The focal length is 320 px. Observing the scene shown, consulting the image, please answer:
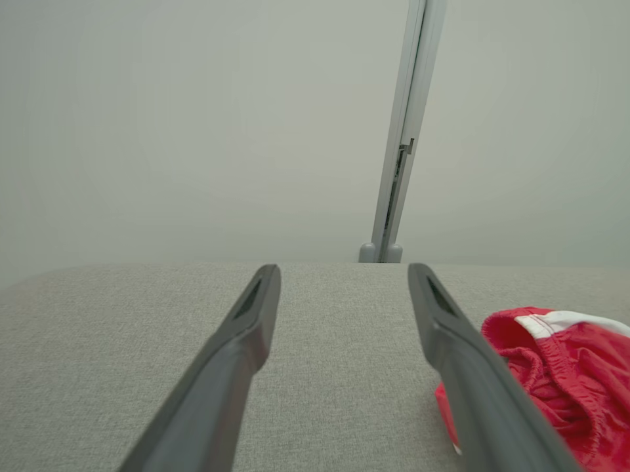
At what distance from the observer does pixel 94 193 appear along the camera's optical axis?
2.389 feet

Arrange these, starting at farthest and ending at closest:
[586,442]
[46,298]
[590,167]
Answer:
[590,167] > [46,298] > [586,442]

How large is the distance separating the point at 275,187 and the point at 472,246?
54.2 cm

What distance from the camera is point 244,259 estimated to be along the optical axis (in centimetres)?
80.9

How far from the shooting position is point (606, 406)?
0.188 meters

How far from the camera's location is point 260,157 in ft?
2.335

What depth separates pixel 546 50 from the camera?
0.635 m

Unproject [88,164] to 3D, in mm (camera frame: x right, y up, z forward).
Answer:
(-462, 147, 701)

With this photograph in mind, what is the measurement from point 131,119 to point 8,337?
483mm

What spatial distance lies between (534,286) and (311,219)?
1.610 feet

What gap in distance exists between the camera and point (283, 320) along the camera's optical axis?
0.335 m

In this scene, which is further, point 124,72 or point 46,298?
point 124,72

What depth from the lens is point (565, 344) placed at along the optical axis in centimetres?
21.5

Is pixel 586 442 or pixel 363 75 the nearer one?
pixel 586 442

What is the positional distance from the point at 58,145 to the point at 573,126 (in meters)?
1.132

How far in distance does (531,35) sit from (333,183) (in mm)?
520

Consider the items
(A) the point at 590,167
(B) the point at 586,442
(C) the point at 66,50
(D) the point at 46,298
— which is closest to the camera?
(B) the point at 586,442

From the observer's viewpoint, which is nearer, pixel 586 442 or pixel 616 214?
pixel 586 442

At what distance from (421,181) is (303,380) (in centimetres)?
60.7

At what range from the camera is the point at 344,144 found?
70.7 cm

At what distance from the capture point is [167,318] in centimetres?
33.6

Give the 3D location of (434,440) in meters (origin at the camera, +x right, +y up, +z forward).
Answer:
(0.087, -0.151, 0.219)

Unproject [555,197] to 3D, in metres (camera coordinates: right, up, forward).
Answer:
(0.637, 0.105, 0.782)
